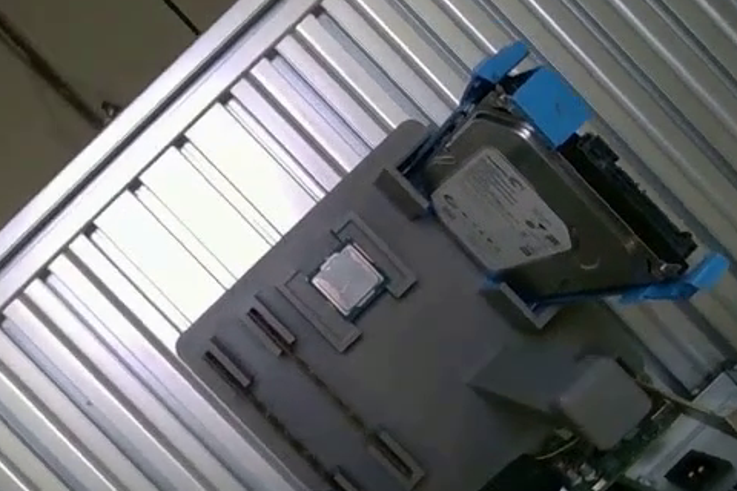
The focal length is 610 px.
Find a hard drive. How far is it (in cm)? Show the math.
Location: (521, 226)
Endpoints: (460, 123), (625, 287)
Size in the image = sqrt((625 - 460)**2 + (287 - 123)**2) = 233 px
Actual size ~ 10.0 cm
Distance = focal length * actual size / size in the image = 610 * 10.0 / 233 = 26.2 cm
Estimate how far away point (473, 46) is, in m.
0.379
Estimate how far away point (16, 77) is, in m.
1.077
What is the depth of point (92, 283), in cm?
37.7
